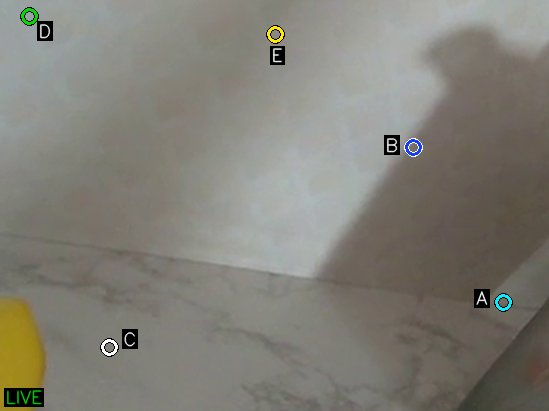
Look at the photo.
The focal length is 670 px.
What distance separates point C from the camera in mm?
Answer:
530 mm
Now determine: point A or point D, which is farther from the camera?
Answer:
point A
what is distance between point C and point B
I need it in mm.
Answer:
301 mm
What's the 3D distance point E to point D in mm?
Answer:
160 mm
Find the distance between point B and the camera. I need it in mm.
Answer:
602 mm
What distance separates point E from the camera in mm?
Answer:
479 mm
